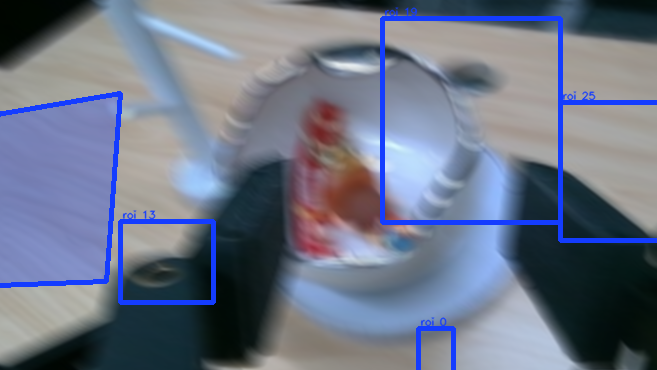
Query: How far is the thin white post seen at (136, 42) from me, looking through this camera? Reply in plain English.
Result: I'd say 26.9cm.
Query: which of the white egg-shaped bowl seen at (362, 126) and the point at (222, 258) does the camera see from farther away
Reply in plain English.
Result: That would be the white egg-shaped bowl seen at (362, 126).
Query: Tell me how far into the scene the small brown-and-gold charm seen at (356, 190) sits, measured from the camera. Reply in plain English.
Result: Estimated at 25.7cm.
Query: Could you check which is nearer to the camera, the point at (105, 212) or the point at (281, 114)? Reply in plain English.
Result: Should be the point at (281, 114).
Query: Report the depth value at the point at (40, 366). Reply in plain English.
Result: 6.8cm from the camera.
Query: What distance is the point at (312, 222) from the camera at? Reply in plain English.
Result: The point at (312, 222) sits about 27.3cm away.
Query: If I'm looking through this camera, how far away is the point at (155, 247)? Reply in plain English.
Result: Close to 33.6cm.
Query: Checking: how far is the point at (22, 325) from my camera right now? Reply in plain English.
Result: The point at (22, 325) sits about 31.8cm away.
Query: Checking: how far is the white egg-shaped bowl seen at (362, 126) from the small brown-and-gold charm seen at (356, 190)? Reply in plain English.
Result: Around 5.8cm, point to point.
